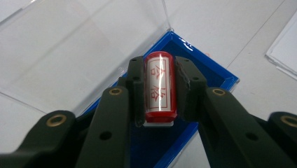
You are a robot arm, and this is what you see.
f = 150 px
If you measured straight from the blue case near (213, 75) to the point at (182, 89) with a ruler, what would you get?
6.5 centimeters.
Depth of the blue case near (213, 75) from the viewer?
14.3 centimeters.
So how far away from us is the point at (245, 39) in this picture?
16.9 centimeters.
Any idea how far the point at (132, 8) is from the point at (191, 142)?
16.9 centimeters.
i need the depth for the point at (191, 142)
13.8 centimeters.
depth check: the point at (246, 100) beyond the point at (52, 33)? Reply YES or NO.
NO.
